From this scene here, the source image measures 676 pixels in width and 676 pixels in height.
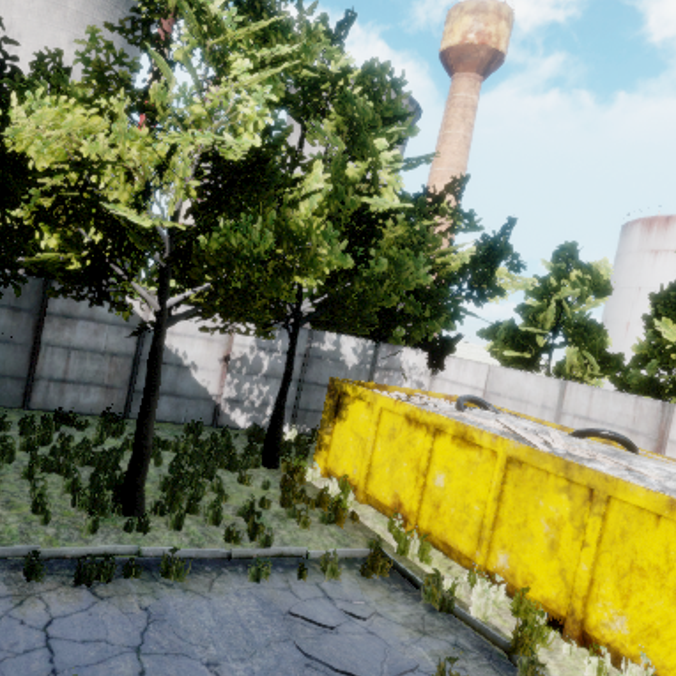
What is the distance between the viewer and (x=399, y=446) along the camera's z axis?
13.1m

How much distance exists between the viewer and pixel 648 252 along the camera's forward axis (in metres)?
48.8

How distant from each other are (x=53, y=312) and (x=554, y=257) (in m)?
19.5

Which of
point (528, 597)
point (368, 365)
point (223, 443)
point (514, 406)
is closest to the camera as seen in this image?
point (528, 597)

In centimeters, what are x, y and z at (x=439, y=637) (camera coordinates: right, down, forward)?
(135, 423, 841)

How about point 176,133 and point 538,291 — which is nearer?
point 176,133

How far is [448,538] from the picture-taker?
11548 mm

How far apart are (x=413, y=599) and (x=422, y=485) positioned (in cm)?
308

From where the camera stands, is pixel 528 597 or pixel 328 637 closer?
pixel 328 637

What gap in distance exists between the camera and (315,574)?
937cm

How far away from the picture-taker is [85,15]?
223ft

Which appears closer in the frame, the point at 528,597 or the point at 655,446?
the point at 528,597

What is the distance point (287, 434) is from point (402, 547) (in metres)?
8.23

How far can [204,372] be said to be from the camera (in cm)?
1768

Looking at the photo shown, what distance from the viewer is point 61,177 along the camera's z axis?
24.3 feet

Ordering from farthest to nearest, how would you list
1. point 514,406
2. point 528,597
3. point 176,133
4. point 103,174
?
point 514,406, point 528,597, point 103,174, point 176,133

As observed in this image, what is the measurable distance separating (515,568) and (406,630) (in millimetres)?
2813

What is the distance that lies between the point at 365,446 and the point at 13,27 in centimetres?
7854

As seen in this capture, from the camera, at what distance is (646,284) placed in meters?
48.4

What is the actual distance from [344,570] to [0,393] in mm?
10775

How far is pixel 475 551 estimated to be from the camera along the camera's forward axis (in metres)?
11.0

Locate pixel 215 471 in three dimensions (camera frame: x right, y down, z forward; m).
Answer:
(-2.86, 3.03, 12.64)

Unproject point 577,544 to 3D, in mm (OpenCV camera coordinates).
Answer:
(3585, 3171, 9508)
